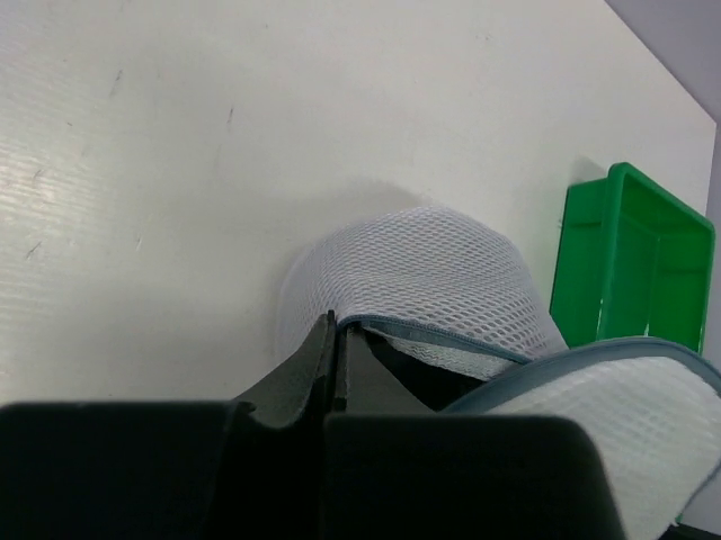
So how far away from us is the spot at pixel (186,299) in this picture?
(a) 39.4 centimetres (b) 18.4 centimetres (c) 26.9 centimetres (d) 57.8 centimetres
(c)
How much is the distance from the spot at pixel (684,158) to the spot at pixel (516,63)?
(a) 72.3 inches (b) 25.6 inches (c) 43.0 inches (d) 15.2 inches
(d)
